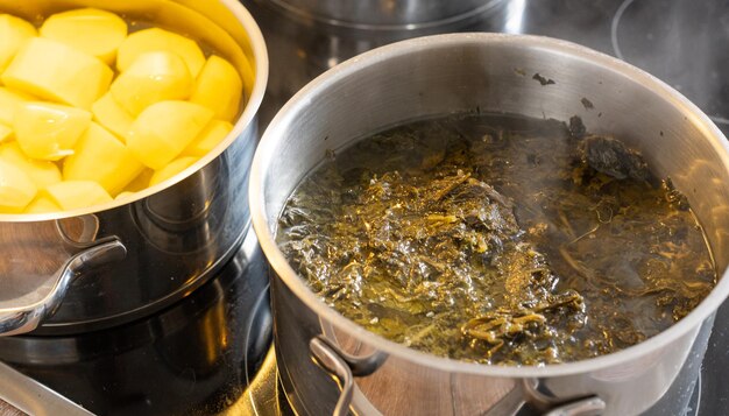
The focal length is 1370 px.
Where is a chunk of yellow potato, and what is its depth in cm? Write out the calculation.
Location: (87, 32)
Edges: (43, 22), (126, 37)
Apparent size = √((126 − 43)² + (37 − 22)²) = 84 px
True size ≈ 5.0 cm
Distance from the camera = focal length × true size ÷ apparent size = 1370 × 5.0 ÷ 84 = 81.5 cm
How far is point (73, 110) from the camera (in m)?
0.761
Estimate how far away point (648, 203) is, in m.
0.717
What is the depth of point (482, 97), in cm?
76.5
